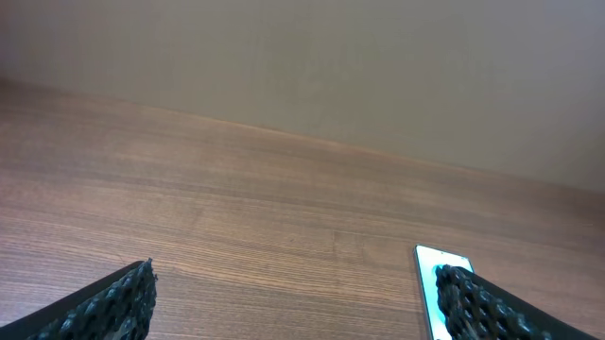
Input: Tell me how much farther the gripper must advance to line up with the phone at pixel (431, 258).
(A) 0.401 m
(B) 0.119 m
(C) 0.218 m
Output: (C) 0.218 m
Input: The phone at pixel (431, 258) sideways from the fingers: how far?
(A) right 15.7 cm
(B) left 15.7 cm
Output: (A) right 15.7 cm
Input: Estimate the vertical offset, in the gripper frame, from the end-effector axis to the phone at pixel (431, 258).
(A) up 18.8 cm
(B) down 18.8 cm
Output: (B) down 18.8 cm
